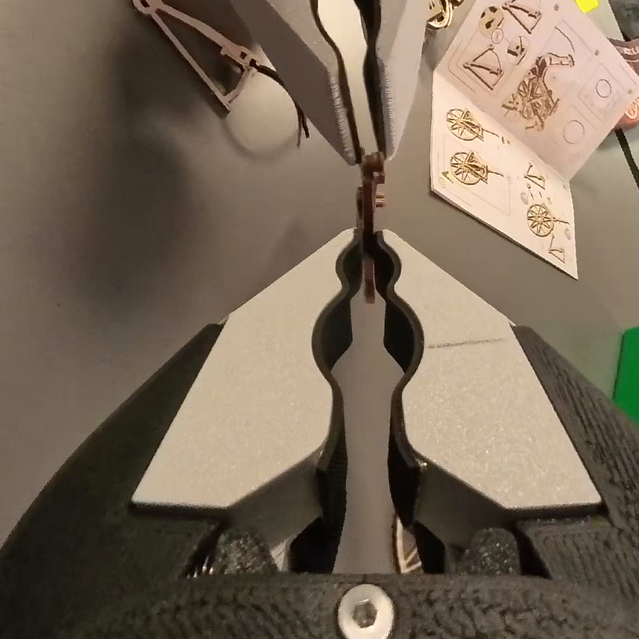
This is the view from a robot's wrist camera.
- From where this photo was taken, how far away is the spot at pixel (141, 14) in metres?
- Approx. 0.178 m.
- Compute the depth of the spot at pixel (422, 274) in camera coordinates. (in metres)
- Approx. 0.109 m.
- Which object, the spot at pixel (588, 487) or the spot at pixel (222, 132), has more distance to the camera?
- The spot at pixel (222, 132).
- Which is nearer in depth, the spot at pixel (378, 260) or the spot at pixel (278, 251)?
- The spot at pixel (378, 260).
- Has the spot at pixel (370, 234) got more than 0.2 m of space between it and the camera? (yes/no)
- No.
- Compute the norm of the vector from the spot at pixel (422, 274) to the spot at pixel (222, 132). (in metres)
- Approx. 0.121 m.
